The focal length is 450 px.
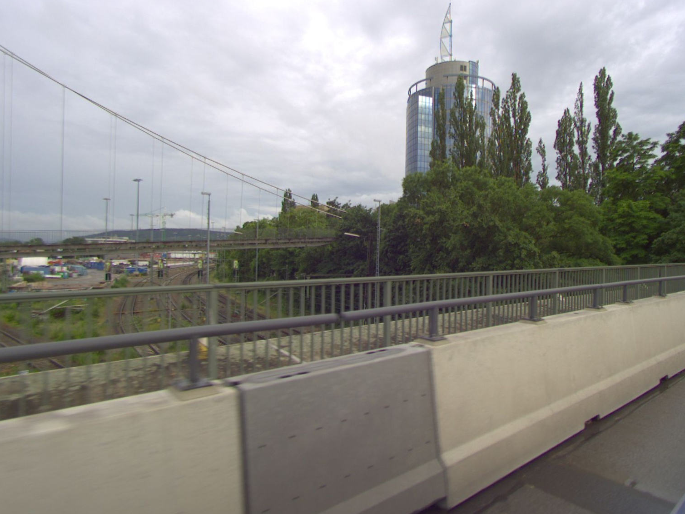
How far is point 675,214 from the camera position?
37055 mm

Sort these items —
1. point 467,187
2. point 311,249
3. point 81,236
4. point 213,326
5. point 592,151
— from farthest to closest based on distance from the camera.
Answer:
1. point 592,151
2. point 311,249
3. point 213,326
4. point 81,236
5. point 467,187

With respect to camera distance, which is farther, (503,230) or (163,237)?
(163,237)

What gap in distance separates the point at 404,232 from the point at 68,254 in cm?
2948

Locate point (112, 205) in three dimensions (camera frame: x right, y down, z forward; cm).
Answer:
(-2078, -449, 4142)

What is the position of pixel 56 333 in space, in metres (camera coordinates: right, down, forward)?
(-30.25, 7.79, 48.83)

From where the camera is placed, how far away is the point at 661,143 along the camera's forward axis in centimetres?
4381

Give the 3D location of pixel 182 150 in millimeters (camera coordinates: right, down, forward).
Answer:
(-17381, -11113, 49405)

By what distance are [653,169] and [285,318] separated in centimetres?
4509

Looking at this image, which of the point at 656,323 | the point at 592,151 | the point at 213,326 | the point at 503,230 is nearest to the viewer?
the point at 656,323

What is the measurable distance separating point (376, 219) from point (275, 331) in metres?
17.1

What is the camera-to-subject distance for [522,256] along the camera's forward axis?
96.5 ft

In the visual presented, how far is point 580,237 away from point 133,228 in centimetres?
3995

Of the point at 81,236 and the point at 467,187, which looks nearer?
the point at 467,187

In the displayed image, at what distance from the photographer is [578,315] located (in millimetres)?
8886

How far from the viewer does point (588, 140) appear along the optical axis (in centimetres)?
7430

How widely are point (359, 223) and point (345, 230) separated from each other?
2.38m

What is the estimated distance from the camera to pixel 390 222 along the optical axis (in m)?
46.3

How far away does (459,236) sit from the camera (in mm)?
32538

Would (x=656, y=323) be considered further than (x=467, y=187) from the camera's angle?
No

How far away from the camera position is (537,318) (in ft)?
24.8

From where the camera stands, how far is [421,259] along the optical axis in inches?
1520

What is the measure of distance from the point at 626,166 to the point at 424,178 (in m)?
21.4
